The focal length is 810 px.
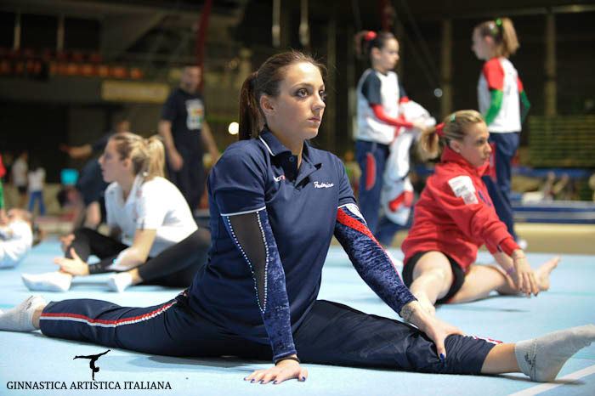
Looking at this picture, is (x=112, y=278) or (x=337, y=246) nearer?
(x=112, y=278)

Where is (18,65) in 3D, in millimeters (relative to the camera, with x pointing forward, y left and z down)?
(14820, 5099, -2414)

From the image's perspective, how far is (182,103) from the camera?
6254 mm

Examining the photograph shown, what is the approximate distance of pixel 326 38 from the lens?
67.6 feet

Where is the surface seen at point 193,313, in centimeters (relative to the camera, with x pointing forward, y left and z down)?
(210, 27, 30)

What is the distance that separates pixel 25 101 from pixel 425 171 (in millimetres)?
8160

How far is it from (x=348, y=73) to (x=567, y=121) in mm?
5702

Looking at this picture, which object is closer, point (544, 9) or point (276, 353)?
point (276, 353)

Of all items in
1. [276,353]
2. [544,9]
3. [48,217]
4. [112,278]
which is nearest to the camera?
[276,353]

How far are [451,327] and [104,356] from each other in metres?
0.94

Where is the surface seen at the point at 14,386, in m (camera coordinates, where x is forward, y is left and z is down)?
(1.86, 0.65, 0.43)

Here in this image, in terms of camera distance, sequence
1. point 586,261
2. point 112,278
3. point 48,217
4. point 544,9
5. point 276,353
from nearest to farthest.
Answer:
1. point 276,353
2. point 112,278
3. point 586,261
4. point 48,217
5. point 544,9

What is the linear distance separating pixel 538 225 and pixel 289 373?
8.71 meters

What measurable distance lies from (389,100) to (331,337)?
11.5ft

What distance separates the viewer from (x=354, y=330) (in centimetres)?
205

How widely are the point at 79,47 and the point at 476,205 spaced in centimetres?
1648

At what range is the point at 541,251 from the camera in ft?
19.9

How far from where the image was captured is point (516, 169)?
1377 cm

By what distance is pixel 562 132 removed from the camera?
16844mm

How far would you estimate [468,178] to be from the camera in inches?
128

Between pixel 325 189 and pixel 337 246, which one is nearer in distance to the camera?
pixel 325 189

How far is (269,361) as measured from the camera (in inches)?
86.6

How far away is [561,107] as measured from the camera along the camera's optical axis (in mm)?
18484
